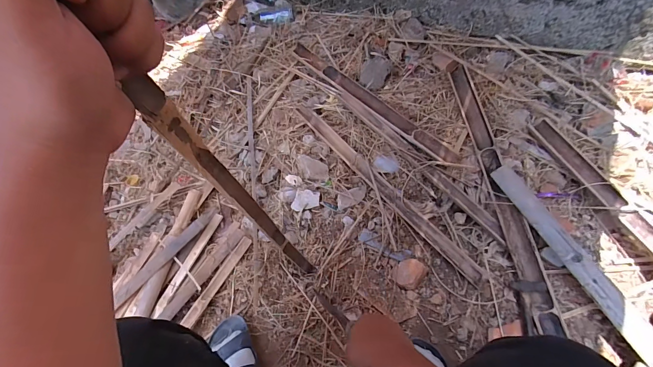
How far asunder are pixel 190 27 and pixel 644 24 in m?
1.737

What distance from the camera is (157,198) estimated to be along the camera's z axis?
892mm

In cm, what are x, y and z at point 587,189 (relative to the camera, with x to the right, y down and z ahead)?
(68.2, 1.5, 83.7)

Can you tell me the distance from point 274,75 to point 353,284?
78.8 cm

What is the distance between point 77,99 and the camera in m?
0.148

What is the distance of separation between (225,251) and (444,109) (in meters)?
0.788

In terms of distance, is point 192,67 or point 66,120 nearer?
point 66,120

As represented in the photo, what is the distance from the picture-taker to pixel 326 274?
784 mm

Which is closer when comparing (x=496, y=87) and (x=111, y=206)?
(x=111, y=206)

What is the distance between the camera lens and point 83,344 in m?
0.174

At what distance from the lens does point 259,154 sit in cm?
96.0

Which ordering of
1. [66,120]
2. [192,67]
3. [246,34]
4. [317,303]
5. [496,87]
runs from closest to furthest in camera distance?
[66,120] → [317,303] → [496,87] → [192,67] → [246,34]

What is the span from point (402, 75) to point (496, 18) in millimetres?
477

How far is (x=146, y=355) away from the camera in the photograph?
32.4cm

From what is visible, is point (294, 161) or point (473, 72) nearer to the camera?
point (294, 161)

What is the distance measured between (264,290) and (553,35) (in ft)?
4.611

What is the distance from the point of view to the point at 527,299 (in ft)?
2.368

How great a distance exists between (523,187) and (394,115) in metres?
0.395

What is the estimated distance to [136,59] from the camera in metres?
0.180

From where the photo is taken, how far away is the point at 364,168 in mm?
902

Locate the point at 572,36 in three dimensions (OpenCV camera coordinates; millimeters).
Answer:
(947, -566, 1232)

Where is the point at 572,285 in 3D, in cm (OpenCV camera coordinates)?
(58.4, 24.1, 76.0)

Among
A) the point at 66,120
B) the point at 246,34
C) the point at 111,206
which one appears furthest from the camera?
the point at 246,34
